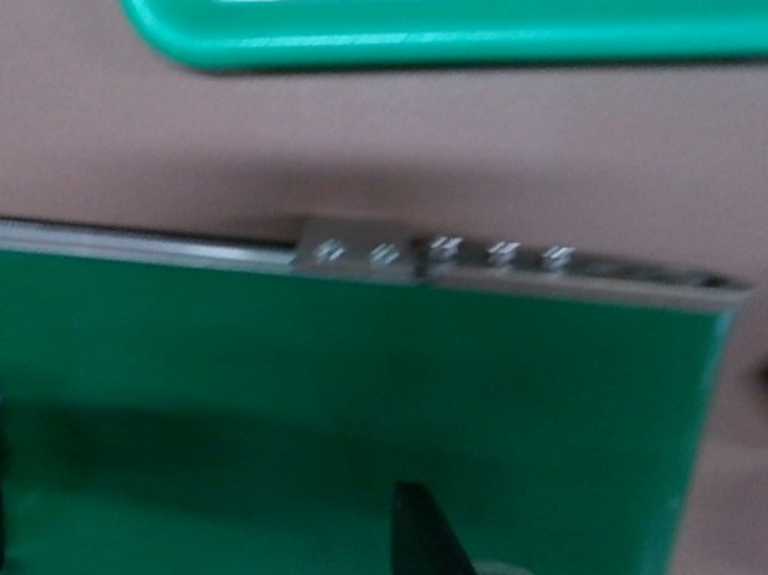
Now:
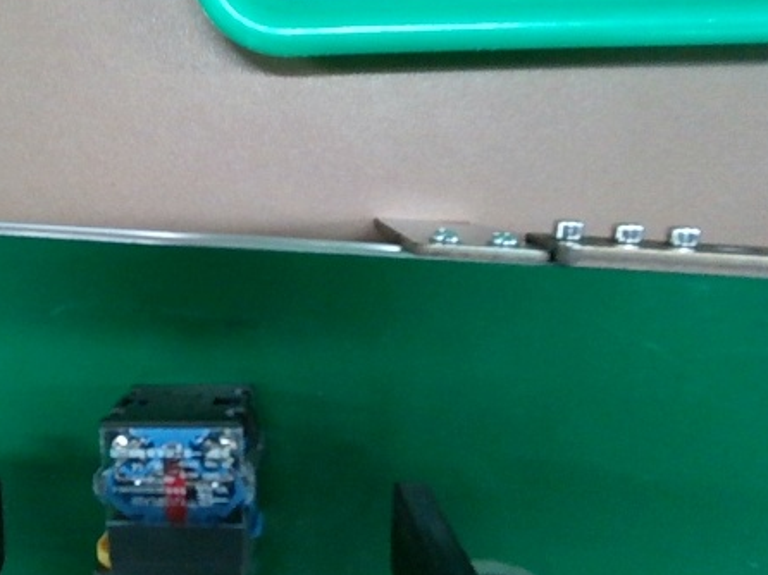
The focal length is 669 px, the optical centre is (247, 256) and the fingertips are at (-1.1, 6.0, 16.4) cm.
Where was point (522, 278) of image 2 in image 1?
[387, 295]
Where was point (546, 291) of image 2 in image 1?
[409, 308]
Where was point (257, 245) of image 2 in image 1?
[151, 257]
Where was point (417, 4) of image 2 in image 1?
[338, 14]
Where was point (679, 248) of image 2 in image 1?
[546, 269]
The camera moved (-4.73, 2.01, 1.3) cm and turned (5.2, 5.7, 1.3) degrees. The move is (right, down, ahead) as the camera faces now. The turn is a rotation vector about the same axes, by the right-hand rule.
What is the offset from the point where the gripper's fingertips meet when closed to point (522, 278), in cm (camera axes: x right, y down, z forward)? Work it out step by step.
In image 1: (387, 295)
Lens distortion: small
With the camera's turn undone = (387, 295) rotated by (-5.2, -5.7, -1.3) degrees = (321, 353)
Parallax in x = 321 − 522 = -201 px
Pixels from centre = 321 − 247 = 74 px
Depth = (focal length × move right − pixels from centre × move ahead) ÷ parallax = (669 × (-4.73) − 74 × 1.3) ÷ (-201) = (-3164.37 − 96.2) ÷ (-201) = -3260.57 ÷ (-201) = 16.2 cm
Right of the camera = (x − centre x) × depth ÷ focal length = (522 − 247) × 16.2 ÷ 669 = 6.7 cm
Down from the camera = (y − centre y) × depth ÷ focal length = (278 − 256) × 16.2 ÷ 669 = 0.5 cm
Offset = (right, down, depth) − fingertips = (6.7, 0.5, 16.2) − (-1.1, 6.0, 16.4) = (7.8, -5.5, -0.2) cm
Between the fingers? no
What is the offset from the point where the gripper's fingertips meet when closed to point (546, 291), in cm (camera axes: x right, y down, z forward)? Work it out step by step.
In image 1: (409, 308)
Lens distortion: small
With the camera's turn undone = (409, 308) rotated by (-5.2, -5.7, -1.3) degrees = (343, 365)
Parallax in x = 343 − 546 = -203 px
Pixels from centre = 343 − 247 = 96 px
Depth = (focal length × move right − pixels from centre × move ahead) ÷ parallax = (669 × (-4.73) − 96 × 1.3) ÷ (-203) = (-3164.37 − 124.8) ÷ (-203) = -3289.17 ÷ (-203) = 16.2 cm
Right of the camera = (x − centre x) × depth ÷ focal length = (546 − 247) × 16.2 ÷ 669 = 7.2 cm
Down from the camera = (y − centre y) × depth ÷ focal length = (291 − 256) × 16.2 ÷ 669 = 0.8 cm
Offset = (right, down, depth) − fingertips = (7.2, 0.8, 16.2) − (-1.1, 6.0, 16.4) = (8.3, -5.2, -0.2) cm
Between the fingers? no
